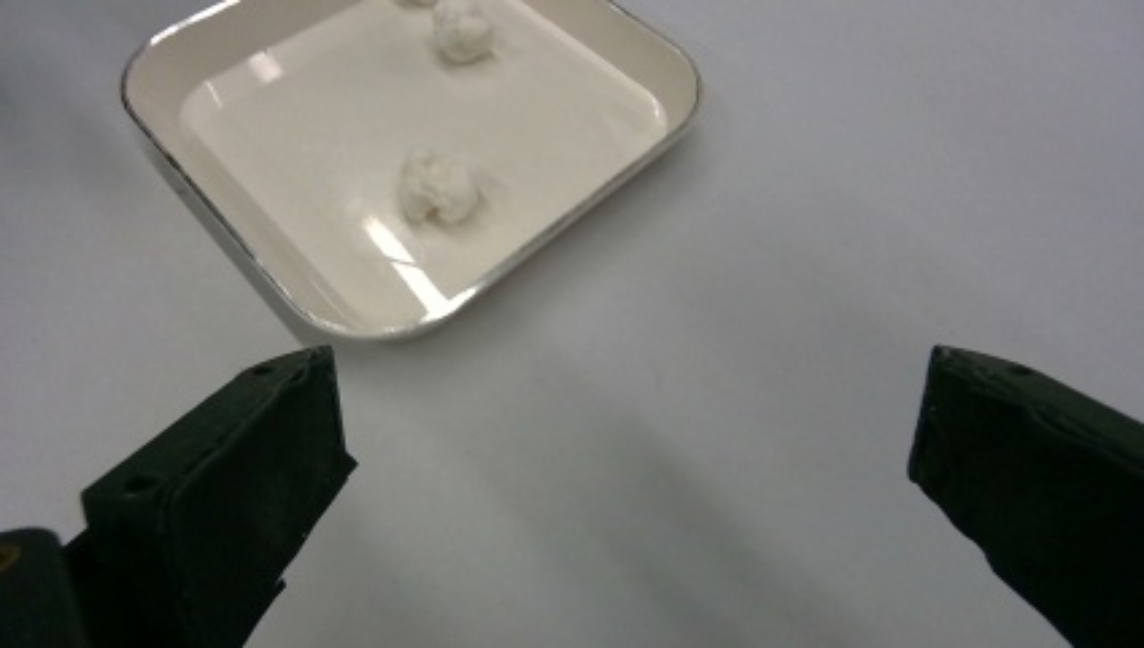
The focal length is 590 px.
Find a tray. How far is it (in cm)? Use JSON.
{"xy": [287, 93], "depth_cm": 20.9}
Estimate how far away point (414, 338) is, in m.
0.168
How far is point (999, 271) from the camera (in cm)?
18.6
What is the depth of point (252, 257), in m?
0.156
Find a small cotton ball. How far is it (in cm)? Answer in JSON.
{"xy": [438, 195], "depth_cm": 17.3}
